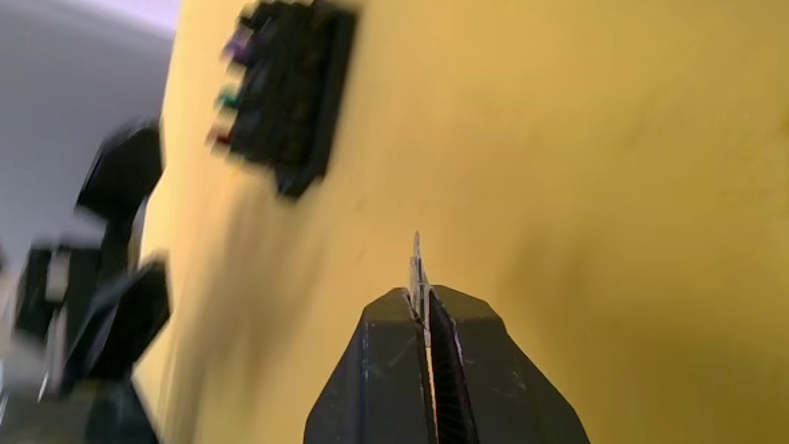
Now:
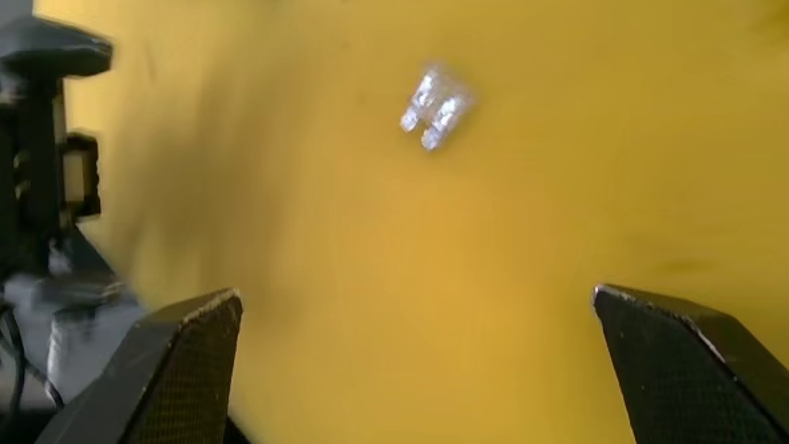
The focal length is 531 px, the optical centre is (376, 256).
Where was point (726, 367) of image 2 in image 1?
on the gripper
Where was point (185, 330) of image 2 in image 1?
on the gripper
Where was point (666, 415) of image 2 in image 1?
on the gripper
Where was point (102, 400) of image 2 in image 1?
on the gripper
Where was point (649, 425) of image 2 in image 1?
on the gripper
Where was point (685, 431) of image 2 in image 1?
on the gripper
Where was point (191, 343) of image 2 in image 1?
on the gripper
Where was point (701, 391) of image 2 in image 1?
on the gripper
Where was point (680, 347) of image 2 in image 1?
on the gripper
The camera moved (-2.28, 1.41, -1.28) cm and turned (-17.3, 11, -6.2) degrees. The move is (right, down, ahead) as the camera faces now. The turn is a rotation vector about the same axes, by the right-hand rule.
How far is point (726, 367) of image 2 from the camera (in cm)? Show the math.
Same point in image 1: it moves with the camera, so can't triangulate
Depth by eye ≈ 6.6 cm
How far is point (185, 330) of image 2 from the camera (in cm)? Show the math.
Same point in image 1: it moves with the camera, so can't triangulate
Depth by eye ≈ 7.4 cm
